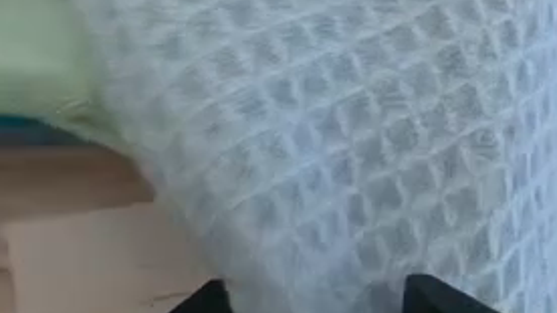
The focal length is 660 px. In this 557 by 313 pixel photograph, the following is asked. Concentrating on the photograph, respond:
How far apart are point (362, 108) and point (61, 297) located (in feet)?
0.413

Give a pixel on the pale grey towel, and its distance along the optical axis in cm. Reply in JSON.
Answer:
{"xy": [352, 85], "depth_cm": 11.3}

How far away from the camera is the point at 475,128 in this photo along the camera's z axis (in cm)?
11.7

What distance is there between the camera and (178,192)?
0.342 ft

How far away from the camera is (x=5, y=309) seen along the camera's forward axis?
0.624ft

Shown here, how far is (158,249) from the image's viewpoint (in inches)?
8.02

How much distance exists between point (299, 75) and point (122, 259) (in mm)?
114

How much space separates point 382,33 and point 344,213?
0.110 ft

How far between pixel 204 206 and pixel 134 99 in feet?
0.074

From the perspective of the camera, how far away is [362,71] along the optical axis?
0.114 meters

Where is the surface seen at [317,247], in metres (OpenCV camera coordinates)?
(0.006, 0.014, 0.103)

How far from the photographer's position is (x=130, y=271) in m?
0.201

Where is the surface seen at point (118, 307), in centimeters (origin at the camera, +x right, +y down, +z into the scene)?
(-5.0, 4.7, 19.8)

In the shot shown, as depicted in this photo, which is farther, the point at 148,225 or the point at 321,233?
the point at 148,225

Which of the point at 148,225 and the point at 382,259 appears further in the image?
the point at 148,225

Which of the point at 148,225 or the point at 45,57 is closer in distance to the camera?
the point at 45,57

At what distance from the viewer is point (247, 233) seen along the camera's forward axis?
9.9 cm

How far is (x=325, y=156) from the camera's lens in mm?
107
